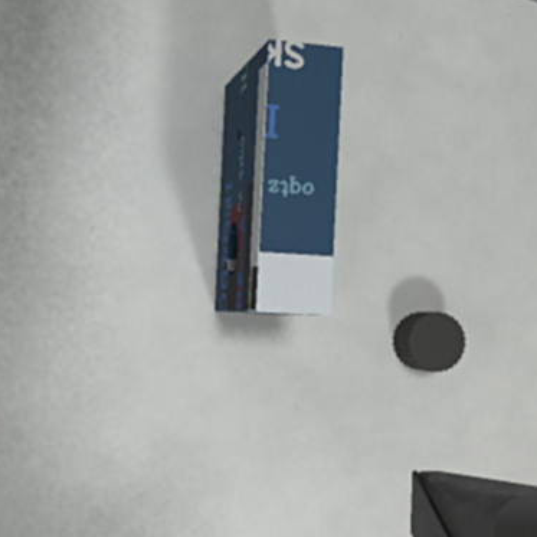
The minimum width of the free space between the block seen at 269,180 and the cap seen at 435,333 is 71 mm.
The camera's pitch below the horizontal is 76°.
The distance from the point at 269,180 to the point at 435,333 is 157 mm.
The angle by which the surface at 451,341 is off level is 0°.
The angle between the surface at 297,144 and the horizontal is 0°.
